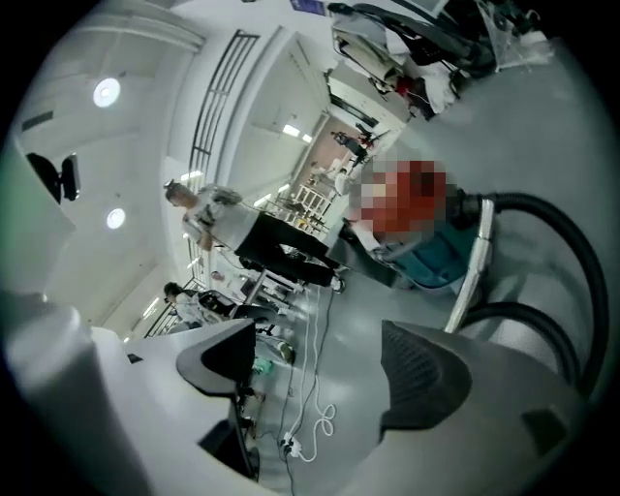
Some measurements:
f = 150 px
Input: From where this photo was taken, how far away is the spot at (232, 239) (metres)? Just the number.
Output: 1.003
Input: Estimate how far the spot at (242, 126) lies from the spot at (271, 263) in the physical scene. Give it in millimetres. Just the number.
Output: 2698
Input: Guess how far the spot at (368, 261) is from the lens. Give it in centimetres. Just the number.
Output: 60.6
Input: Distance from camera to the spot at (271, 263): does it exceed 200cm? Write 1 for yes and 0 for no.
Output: 0
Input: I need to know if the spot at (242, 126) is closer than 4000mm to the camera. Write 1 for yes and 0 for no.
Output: 1
